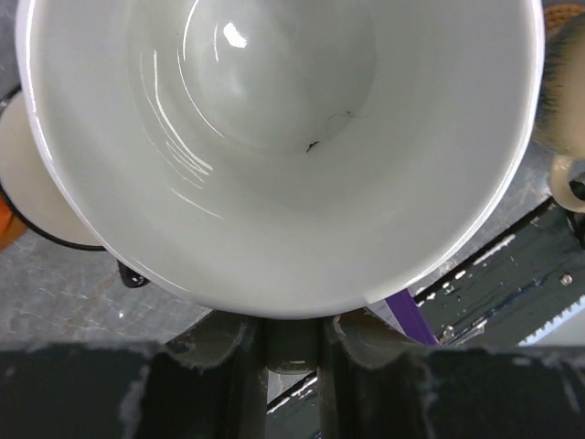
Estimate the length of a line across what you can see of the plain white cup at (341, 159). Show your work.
Physical span ≈ 10.5 cm
Edges: (44, 159), (520, 159)
Span in the image = 520 − 44 = 476 px
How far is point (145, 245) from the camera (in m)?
0.098
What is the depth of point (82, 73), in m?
0.097
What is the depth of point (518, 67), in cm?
8.5
